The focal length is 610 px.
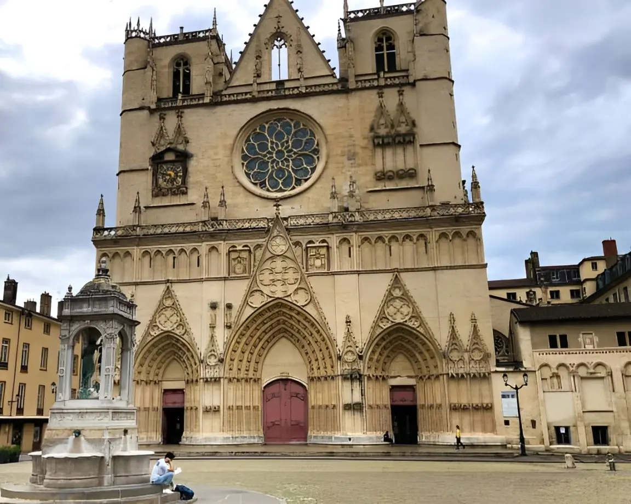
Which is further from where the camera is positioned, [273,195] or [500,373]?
[273,195]

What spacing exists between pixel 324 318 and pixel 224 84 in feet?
55.2

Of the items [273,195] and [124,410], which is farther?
[273,195]

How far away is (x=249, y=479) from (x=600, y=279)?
40.9 metres

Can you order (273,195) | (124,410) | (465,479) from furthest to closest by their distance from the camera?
(273,195) → (465,479) → (124,410)

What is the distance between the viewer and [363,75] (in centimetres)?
3562

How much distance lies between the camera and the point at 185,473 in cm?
1839

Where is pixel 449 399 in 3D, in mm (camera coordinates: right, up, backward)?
(6455, -7060, -29188)

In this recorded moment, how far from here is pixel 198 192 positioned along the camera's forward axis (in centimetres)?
3512

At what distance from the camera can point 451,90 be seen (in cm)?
3444

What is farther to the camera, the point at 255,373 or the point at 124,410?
the point at 255,373

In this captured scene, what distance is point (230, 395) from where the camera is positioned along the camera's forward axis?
3095 cm

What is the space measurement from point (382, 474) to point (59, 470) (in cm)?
915

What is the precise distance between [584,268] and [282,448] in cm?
4433

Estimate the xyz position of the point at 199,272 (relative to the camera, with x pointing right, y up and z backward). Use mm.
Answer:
(-6222, -1103, -32656)

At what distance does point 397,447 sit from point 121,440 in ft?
56.7

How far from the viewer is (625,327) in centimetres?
2867

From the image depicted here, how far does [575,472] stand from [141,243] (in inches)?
953

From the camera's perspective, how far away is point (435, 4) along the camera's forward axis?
117 feet

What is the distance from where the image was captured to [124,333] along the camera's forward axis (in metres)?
15.0

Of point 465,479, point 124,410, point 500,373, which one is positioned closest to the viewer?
point 124,410

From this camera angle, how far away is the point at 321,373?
3081cm

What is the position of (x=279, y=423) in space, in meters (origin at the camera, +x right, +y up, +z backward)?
(-1.88, -8.87, -31.42)
